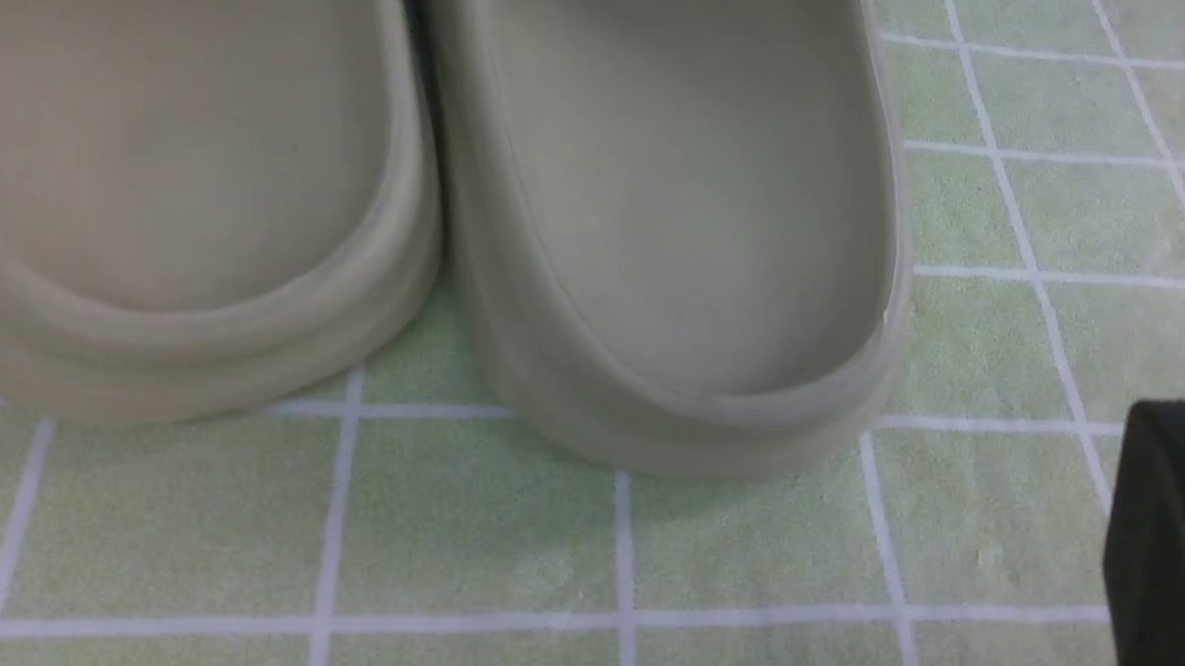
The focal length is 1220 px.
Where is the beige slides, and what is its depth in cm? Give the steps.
Position in the image: (665, 97)
Edge pixels: (438, 109), (872, 30)
Size in the image = √((872 - 438)² + (109 - 30)²) = 441 px
Physical size ≈ 9.1 cm
Distance from the camera = focal length × physical size / size in the image = 1220 × 9.1 / 441 = 25.2 cm
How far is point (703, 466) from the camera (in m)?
0.214
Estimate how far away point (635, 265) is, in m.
0.234
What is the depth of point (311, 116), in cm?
24.3
